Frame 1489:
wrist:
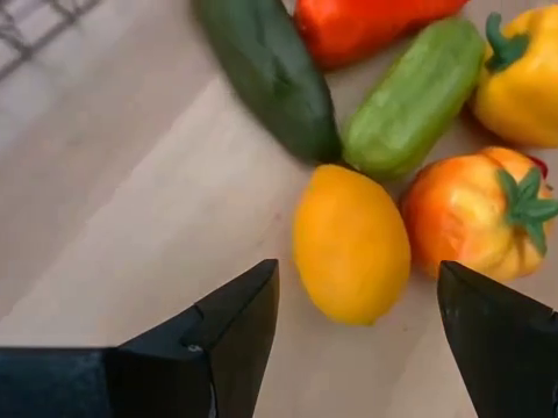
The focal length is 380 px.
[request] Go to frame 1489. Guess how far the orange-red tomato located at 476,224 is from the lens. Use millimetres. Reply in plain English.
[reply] 182 mm from the camera.
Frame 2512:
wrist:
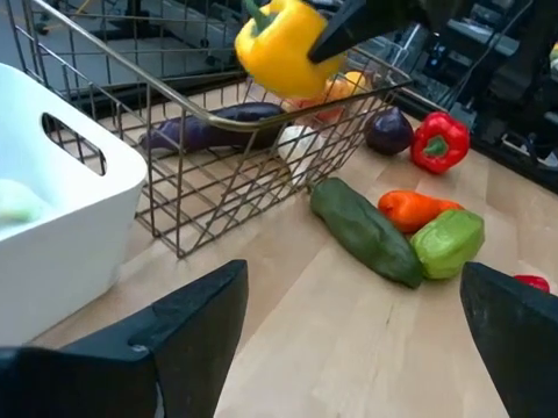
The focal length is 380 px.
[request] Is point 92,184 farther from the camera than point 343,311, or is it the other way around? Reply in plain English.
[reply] It's point 343,311.
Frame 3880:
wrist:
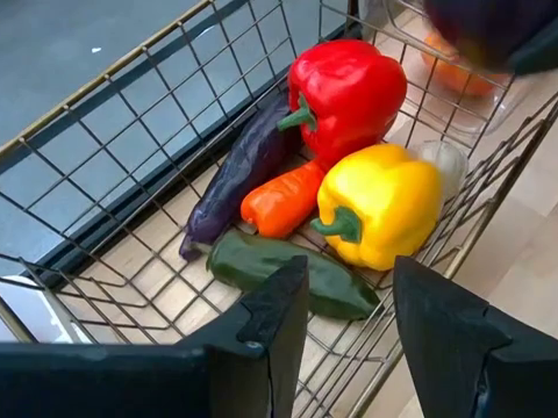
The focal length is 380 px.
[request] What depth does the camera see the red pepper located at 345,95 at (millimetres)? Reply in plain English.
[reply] It's roughly 242 mm from the lens.
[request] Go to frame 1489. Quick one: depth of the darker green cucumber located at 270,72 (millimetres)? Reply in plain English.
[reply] It's about 198 mm away.
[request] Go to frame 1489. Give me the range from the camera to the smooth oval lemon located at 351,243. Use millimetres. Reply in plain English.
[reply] 175 mm or so.
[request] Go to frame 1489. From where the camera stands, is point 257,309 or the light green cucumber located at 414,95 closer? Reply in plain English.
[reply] Pretty sure it's point 257,309.
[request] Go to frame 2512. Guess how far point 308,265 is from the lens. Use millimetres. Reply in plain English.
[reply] Approximately 299 mm.
